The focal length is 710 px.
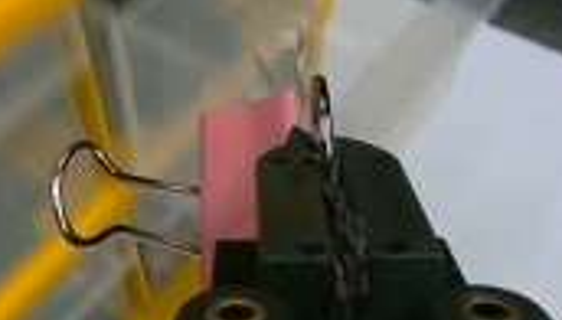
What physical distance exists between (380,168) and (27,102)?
0.114 meters

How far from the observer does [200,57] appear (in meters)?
0.241

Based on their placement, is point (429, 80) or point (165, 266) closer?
point (429, 80)

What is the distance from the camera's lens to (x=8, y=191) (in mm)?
209

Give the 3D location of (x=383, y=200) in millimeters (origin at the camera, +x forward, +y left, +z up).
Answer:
(95, -14, -5)

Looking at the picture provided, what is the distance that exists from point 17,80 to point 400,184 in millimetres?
121

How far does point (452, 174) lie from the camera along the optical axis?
1.365 feet

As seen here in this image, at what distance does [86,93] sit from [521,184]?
28.2cm

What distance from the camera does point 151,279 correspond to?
12.35 inches

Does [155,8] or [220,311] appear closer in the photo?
[220,311]

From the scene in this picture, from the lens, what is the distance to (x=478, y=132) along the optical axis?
43.7 cm

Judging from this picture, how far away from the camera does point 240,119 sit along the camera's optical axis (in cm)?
14.4

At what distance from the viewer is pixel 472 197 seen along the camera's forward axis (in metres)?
0.405

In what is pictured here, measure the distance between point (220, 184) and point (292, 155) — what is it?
0.062 feet

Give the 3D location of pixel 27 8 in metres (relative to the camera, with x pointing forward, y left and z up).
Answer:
(0.177, 0.064, 0.038)

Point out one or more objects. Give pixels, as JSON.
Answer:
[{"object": "pink binder clip", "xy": [246, 184]}]

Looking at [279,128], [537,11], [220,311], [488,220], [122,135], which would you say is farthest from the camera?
[537,11]

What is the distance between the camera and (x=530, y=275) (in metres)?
0.374
